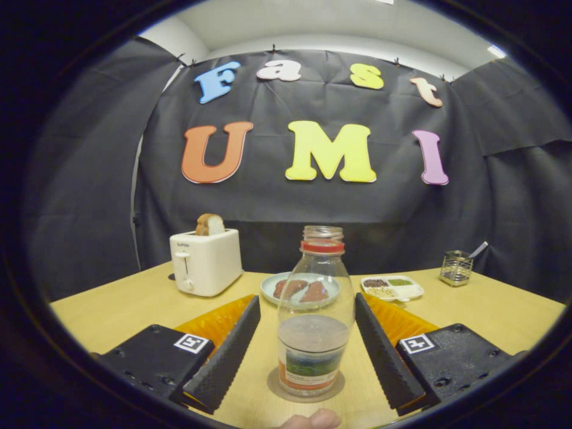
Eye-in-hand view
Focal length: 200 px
Relative to the spot at <425, 341>, how far back does the spot at <310, 216> sit?
A. 79 millimeters
B. 155 millimeters
C. 305 millimeters
D. 600 millimeters
D
depth of the spot at <457, 260>
A. 641 millimeters
B. 362 millimeters
B
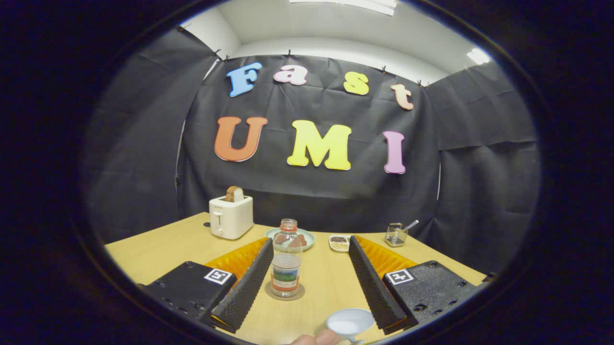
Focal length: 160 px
depth of the spot at <402, 202>
A. 1701 millimeters
B. 822 millimeters
B
